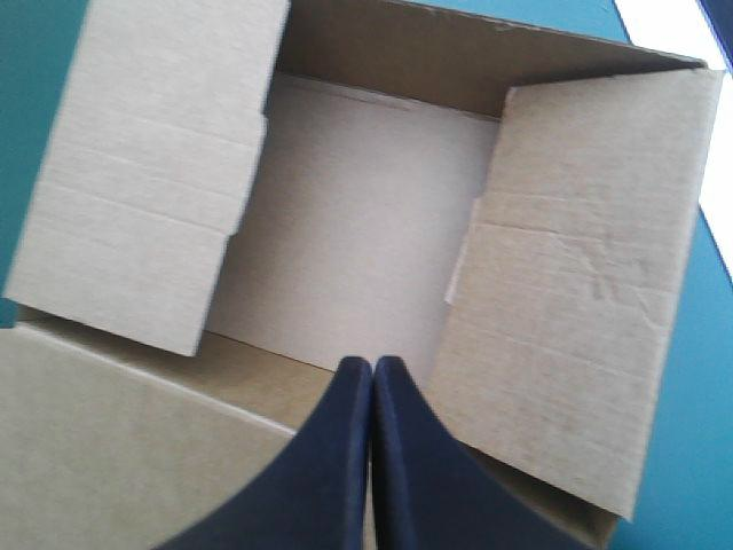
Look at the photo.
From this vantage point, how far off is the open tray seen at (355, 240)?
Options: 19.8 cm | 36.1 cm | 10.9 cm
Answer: 36.1 cm
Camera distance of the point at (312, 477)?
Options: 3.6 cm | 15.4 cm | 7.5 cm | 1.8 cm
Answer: 7.5 cm
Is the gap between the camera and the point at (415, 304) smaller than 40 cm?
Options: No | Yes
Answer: Yes
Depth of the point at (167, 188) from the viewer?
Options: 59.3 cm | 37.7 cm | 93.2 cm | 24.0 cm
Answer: 24.0 cm
